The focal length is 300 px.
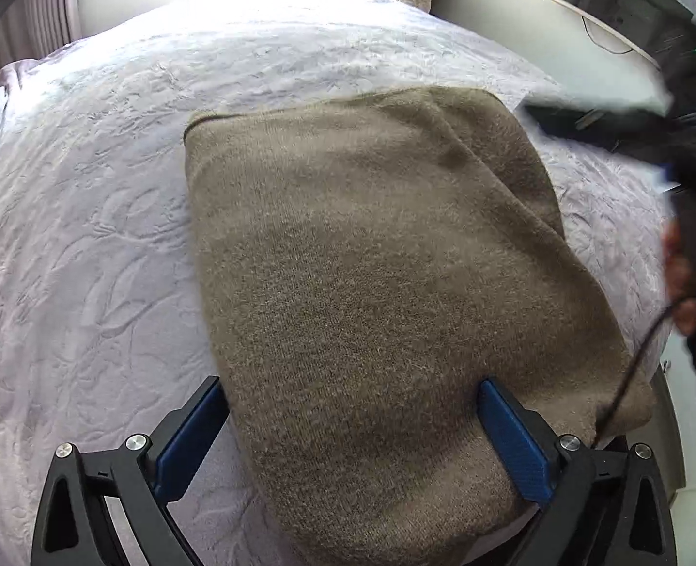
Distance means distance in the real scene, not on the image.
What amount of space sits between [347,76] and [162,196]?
0.828 ft

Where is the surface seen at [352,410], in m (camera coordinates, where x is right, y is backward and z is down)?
(0.001, -0.091, 0.041)

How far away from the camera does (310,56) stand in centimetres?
32.2

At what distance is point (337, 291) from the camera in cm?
10.8

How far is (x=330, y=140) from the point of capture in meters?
0.150

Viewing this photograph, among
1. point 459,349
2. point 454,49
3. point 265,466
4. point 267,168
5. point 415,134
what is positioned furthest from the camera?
point 454,49

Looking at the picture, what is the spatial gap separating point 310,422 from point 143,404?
0.296ft

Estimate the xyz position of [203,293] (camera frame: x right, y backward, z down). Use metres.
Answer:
(-0.061, -0.116, 0.004)

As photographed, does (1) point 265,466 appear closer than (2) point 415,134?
Yes

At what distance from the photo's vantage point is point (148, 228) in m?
0.163

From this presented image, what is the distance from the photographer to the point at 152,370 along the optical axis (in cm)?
12.0

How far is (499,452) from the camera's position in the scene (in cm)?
8.2

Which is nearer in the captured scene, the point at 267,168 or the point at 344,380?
the point at 344,380

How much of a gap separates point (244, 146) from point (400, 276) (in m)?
0.109

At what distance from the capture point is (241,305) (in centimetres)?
10.6

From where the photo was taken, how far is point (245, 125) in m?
0.158

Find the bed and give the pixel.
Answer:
(84,252)

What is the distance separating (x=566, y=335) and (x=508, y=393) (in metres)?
0.060
